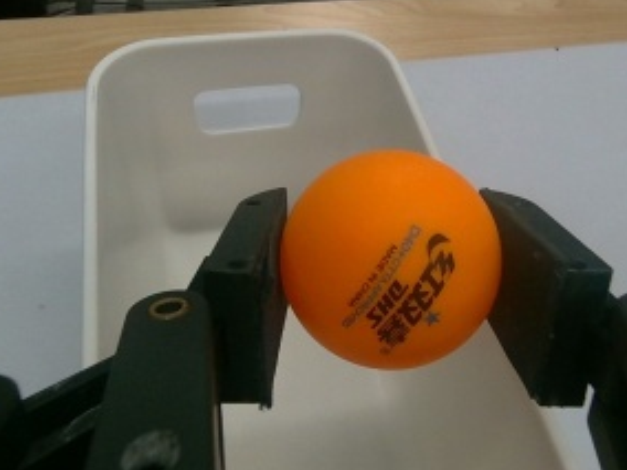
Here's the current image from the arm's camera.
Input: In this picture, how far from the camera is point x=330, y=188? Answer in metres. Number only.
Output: 0.089
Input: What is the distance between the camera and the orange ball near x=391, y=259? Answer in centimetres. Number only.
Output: 8.1
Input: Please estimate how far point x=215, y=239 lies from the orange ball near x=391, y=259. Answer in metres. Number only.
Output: 0.160
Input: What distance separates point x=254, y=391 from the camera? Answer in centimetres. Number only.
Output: 8.2
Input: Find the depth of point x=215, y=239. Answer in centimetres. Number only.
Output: 22.9
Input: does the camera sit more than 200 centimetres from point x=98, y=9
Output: Nope
